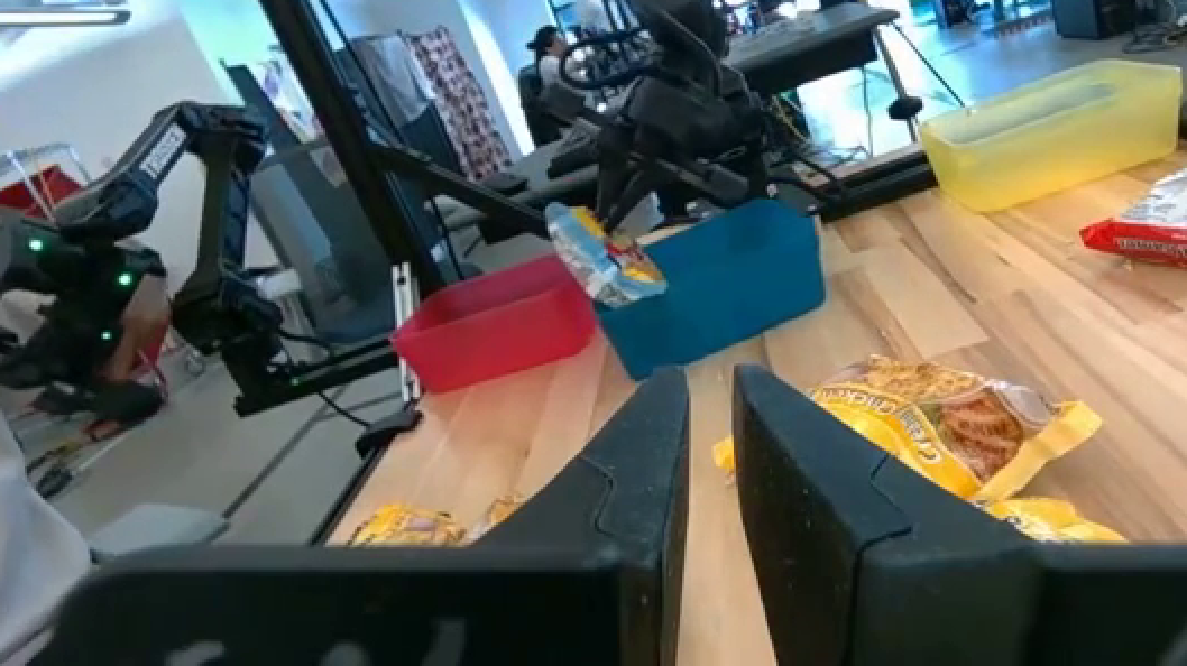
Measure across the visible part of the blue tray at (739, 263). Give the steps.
Physical span ≈ 17.7 cm
Edges: (604, 332), (818, 240)
Span in pixels = √((818 − 604)² + (332 − 240)²) = 233 px
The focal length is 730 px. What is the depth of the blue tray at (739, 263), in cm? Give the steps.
Distance = focal length × physical span ÷ span in pixels = 730 × 17.7 ÷ 233 = 55.5 cm
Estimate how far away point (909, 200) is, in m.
0.719
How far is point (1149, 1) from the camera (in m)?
3.822
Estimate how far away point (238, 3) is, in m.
4.282
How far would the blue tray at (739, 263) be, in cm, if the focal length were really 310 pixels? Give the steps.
Distance = focal length × physical span ÷ span in pixels = 310 × 17.7 ÷ 233 = 23.5 cm
